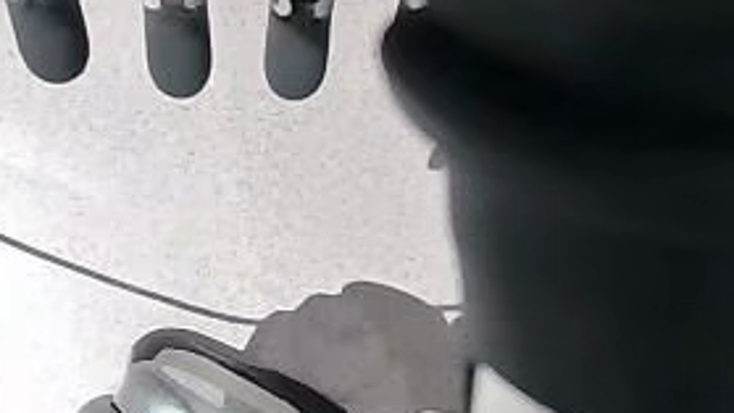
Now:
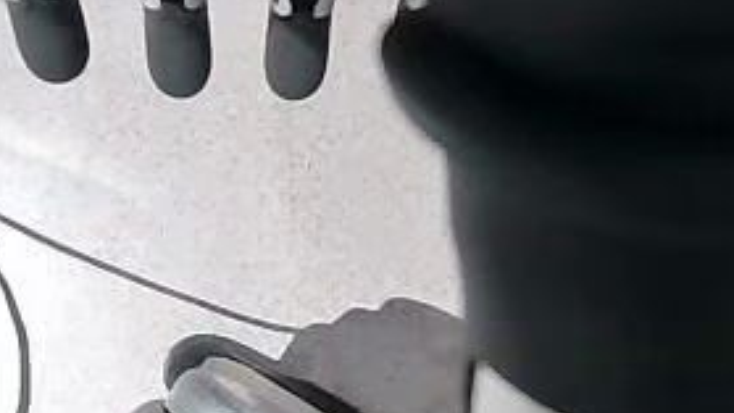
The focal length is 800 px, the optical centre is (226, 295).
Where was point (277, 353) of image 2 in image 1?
[241, 344]
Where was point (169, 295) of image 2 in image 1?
[131, 292]
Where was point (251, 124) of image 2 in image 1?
[205, 114]
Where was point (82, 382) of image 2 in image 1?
[46, 382]
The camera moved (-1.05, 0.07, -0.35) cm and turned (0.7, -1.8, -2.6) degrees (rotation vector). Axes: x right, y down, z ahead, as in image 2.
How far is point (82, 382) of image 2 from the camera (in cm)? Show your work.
Match in image 1: (46, 382)
Lens distortion: small
Corrected for the turn = (46, 382) rotated by (-0.7, 1.8, 2.6) degrees = (68, 384)
Shift in x = 68 - 82 = -14 px
Pixels from centre = 68 - 226 = -158 px
Depth = (focal length * move right - pixels from centre * move ahead) / shift = (800 * (-1.05) - (-158) * (-0.35)) / (-14) = (-840 - 55.3) / (-14) = -895.3 / (-14) = 63.9 cm
